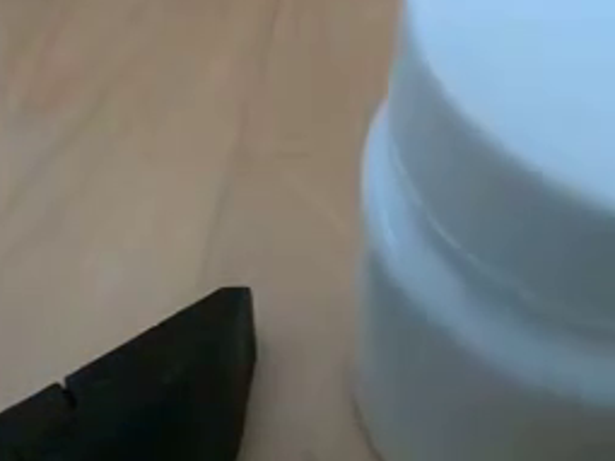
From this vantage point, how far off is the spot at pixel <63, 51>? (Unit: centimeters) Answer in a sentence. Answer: The distance from the camera to the spot at pixel <63, 51> is 14.2 centimeters.
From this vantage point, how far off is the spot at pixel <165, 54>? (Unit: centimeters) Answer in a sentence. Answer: The distance from the camera to the spot at pixel <165, 54> is 14.2 centimeters.
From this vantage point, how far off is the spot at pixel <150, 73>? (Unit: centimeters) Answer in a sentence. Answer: The distance from the camera to the spot at pixel <150, 73> is 13.9 centimeters.
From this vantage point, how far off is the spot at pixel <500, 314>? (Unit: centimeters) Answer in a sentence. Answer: The distance from the camera to the spot at pixel <500, 314> is 6.0 centimeters.
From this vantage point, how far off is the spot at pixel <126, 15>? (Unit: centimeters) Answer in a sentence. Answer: The distance from the camera to the spot at pixel <126, 15> is 14.7 centimeters.
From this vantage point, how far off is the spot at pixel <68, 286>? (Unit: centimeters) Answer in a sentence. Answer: The distance from the camera to the spot at pixel <68, 286> is 11.9 centimeters.
